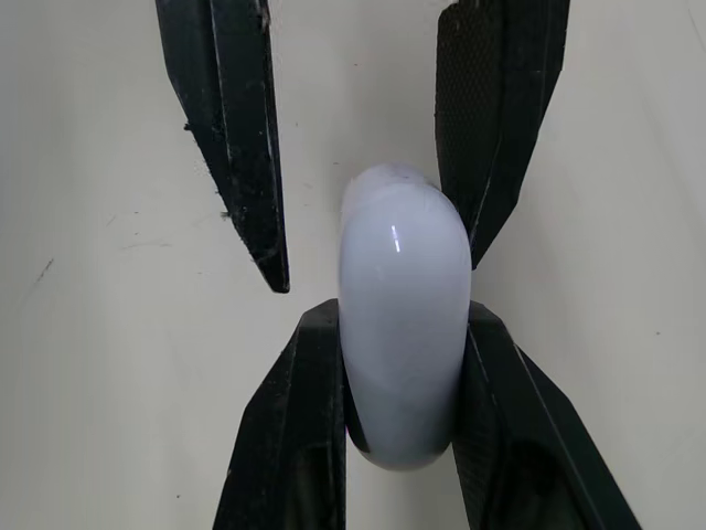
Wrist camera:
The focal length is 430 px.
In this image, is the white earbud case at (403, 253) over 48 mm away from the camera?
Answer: Yes
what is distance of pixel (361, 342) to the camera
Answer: 65 mm
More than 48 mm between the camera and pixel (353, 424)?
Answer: Yes
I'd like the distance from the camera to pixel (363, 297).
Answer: 63 mm
